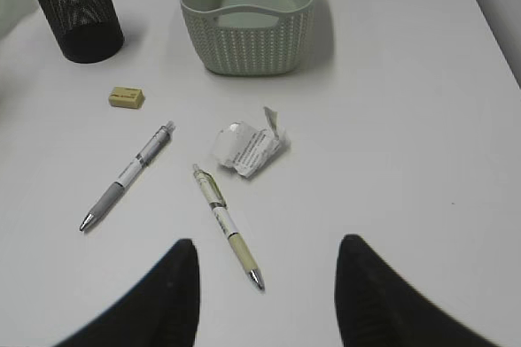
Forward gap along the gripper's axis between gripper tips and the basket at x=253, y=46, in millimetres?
396 millimetres
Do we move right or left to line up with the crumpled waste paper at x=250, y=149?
left
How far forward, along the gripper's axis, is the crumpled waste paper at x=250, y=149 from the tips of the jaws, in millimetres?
301 millimetres
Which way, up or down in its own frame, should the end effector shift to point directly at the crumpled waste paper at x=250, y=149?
down
